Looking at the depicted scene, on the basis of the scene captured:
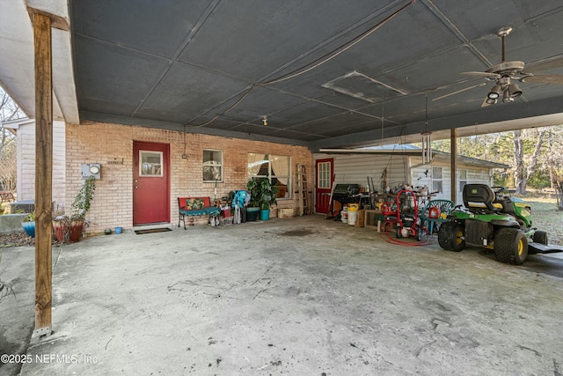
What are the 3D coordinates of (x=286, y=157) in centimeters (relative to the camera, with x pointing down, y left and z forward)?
(-116, -18, 960)

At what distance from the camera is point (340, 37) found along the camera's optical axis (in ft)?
9.23

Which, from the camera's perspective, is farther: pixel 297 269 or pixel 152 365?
pixel 297 269

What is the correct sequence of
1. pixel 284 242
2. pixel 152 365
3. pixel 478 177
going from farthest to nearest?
pixel 478 177 → pixel 284 242 → pixel 152 365

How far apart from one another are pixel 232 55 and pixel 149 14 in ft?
3.30

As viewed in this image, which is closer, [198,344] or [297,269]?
[198,344]

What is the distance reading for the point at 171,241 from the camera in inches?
205

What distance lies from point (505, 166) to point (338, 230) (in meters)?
9.48

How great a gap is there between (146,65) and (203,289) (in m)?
3.08

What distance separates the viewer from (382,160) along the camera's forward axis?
826cm

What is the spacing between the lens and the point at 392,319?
2336 mm

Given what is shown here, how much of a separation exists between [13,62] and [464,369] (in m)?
5.32

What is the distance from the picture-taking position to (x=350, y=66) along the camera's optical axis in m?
3.50

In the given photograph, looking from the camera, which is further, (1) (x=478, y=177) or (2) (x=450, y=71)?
(1) (x=478, y=177)

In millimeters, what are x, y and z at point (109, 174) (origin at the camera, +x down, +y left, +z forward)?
(-313, 4081, 6039)

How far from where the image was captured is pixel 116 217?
6.14m

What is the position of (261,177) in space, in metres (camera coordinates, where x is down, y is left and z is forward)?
(-0.37, 0.69, 8.88)

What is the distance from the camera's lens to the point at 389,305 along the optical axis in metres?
2.59

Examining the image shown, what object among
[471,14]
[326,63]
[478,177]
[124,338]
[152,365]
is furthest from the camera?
[478,177]

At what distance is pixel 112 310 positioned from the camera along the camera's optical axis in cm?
247

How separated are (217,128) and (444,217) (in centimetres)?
628

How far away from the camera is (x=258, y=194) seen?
8.25 meters

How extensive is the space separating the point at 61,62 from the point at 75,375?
10.9 ft
